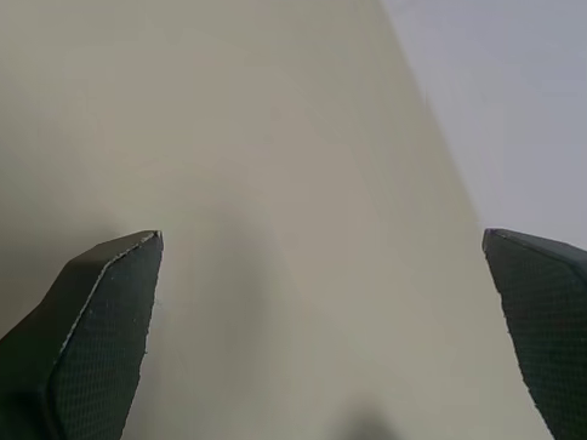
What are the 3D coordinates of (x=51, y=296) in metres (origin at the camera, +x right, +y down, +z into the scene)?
(-0.034, 0.011, 0.065)

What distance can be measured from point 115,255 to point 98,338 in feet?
0.046

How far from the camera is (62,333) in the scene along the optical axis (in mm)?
60

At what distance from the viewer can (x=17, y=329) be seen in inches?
2.36

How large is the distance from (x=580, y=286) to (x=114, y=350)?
0.071 metres

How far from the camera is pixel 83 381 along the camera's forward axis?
6.3cm

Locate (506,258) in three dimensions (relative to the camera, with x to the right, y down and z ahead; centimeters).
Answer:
(4.2, 0.8, 9.6)

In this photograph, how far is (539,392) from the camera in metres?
0.084

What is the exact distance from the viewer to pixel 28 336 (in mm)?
59

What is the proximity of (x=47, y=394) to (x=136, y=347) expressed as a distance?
28 millimetres

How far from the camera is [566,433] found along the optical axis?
0.075 metres

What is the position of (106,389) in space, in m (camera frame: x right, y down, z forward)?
(-0.028, 0.025, 0.070)

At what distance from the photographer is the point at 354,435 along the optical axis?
164 millimetres

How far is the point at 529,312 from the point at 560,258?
1.3 centimetres

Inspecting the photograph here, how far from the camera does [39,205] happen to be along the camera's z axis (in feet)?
0.313

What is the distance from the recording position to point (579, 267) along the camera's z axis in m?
0.074
